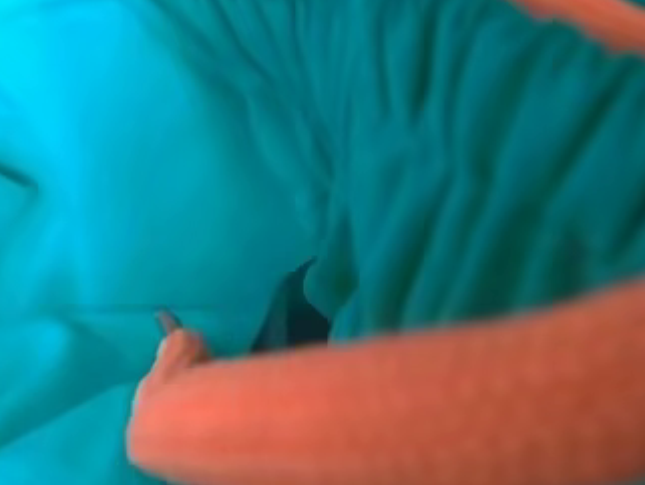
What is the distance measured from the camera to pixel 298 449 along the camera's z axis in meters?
0.065

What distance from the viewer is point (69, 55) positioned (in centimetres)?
10.7

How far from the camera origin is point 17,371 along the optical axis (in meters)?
0.100

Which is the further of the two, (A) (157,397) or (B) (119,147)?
(B) (119,147)

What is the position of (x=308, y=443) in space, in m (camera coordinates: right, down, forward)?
(-0.001, 0.016, 0.064)

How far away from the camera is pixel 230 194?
0.101 m

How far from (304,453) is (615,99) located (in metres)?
0.041

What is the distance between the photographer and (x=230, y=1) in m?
0.080

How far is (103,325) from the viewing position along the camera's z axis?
10.5cm

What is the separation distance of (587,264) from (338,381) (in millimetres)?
25

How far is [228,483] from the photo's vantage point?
0.219ft

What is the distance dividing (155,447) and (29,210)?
2.24 inches

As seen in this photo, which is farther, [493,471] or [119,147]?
[119,147]

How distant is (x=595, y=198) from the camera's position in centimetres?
7.1

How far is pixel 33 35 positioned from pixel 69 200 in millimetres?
24

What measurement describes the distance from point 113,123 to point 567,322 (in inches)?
2.67

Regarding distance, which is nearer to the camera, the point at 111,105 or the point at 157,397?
the point at 157,397

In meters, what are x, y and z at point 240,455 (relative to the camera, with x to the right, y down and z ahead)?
(-0.007, 0.017, 0.066)

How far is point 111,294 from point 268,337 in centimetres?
3.8

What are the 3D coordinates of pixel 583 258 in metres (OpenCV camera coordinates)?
(0.023, 0.001, 0.071)

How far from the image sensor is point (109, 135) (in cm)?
10.6
